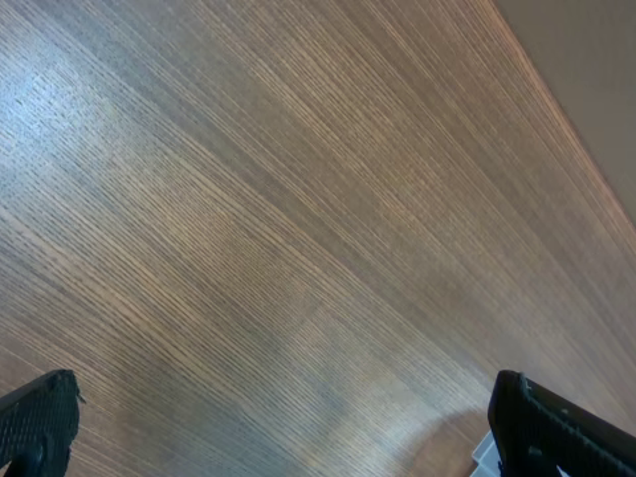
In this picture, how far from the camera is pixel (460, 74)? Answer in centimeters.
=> About 35.4cm.
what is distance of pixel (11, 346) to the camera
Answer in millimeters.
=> About 238mm.
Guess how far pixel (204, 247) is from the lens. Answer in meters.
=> About 0.280m.
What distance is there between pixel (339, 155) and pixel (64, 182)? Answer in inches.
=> About 7.2in.
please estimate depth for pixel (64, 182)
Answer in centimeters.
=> About 24.5cm.
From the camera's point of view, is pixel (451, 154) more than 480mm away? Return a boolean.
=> False
